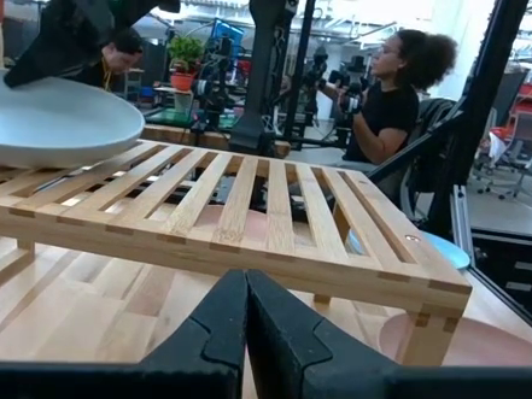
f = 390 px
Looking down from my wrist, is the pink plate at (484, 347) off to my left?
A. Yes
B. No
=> B. No
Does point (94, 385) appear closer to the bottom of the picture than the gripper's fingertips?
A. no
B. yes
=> B. yes
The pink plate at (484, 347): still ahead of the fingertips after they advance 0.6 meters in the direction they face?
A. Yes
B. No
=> B. No
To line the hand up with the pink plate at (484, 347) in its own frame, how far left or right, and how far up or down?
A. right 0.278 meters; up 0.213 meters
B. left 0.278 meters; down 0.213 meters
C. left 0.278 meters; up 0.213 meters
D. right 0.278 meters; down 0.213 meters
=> D. right 0.278 meters; down 0.213 meters
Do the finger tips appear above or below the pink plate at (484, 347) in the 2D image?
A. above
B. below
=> A. above
